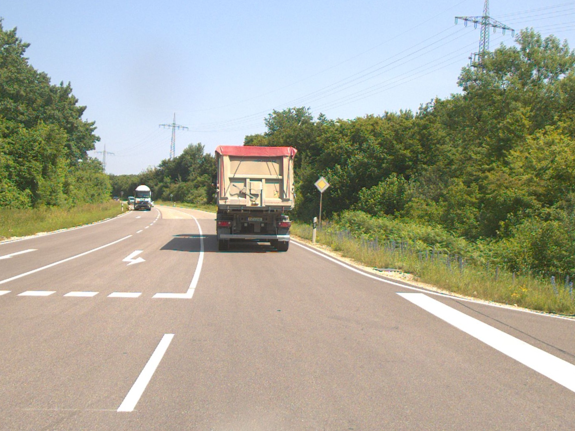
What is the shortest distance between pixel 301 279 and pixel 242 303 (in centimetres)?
393

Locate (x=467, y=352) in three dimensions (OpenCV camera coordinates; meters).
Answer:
(2.00, 1.46, 7.38)

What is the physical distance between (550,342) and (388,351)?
87.7 inches

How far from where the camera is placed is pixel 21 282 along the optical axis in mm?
12903

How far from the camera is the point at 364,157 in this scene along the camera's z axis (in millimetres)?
50409

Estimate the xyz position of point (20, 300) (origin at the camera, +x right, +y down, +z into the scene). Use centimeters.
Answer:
(-429, 130, 1039)

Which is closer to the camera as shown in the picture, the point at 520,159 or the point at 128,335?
the point at 128,335

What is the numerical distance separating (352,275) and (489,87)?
22760mm

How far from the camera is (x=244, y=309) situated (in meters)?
10.0

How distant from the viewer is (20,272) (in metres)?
14.6

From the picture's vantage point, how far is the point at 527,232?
20946 mm

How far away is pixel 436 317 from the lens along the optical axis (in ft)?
31.9

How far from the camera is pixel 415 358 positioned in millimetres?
7072

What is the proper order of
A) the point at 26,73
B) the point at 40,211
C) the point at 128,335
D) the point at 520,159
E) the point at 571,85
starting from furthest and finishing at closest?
the point at 26,73 → the point at 40,211 → the point at 571,85 → the point at 520,159 → the point at 128,335

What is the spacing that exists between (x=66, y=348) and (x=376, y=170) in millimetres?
44842

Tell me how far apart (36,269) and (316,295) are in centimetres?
721

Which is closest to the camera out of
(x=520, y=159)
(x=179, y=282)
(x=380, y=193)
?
(x=179, y=282)

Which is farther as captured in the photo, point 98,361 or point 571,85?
point 571,85

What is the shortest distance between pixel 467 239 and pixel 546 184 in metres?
6.64

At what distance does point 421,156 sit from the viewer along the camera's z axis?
46.2m

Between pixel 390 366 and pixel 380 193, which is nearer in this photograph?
pixel 390 366

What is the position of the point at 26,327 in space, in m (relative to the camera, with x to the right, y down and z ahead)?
(-3.30, 1.35, 8.16)

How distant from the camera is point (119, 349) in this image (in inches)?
280
